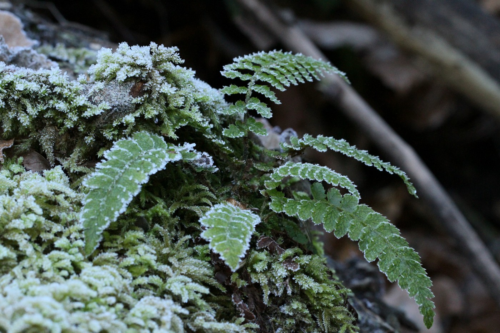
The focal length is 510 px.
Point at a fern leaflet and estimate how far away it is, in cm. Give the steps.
Position in the image: (366, 234)
Edge pixels: (268, 183), (433, 295)
Apparent size = sqrt((433 - 268)**2 + (295 - 183)**2) = 199 px
Actual size ~ 8.0 cm
Depth = focal length * actual size / apparent size = 510 * 8.0 / 199 = 20.5 cm
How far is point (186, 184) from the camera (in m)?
0.22
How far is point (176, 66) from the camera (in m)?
0.23
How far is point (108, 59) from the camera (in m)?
0.22
